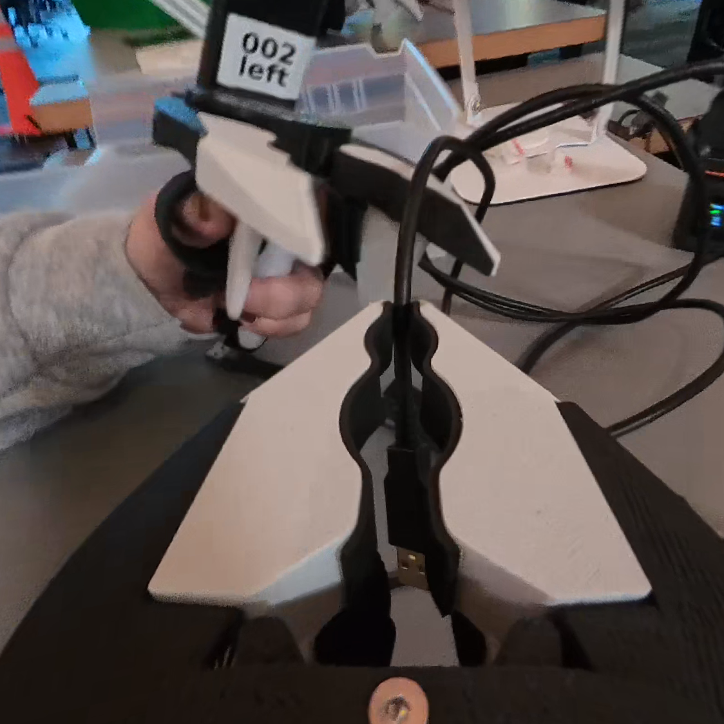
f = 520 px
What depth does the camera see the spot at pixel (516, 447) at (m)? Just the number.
0.085
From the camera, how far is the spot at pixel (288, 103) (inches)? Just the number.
10.0
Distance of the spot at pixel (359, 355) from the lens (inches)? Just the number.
4.3
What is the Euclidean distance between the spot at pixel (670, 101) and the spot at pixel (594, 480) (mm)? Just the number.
641
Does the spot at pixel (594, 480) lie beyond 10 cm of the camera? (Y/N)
N
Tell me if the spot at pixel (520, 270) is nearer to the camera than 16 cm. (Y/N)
N
